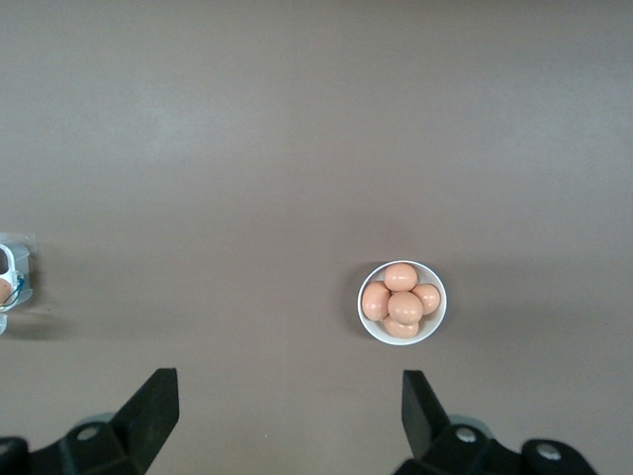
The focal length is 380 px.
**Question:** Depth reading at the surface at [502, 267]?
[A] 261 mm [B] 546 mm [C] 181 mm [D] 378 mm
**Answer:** [B] 546 mm

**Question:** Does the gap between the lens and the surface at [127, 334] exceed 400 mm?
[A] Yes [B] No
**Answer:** [A] Yes

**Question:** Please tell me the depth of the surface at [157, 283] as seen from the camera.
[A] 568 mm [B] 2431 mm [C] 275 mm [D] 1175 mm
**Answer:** [A] 568 mm

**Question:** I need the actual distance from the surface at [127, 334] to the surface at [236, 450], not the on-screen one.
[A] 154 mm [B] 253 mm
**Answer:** [B] 253 mm

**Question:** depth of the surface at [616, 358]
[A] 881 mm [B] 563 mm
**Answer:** [B] 563 mm

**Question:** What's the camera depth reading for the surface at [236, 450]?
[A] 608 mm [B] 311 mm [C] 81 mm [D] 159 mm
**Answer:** [A] 608 mm

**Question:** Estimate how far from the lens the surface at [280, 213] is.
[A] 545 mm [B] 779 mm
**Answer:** [A] 545 mm

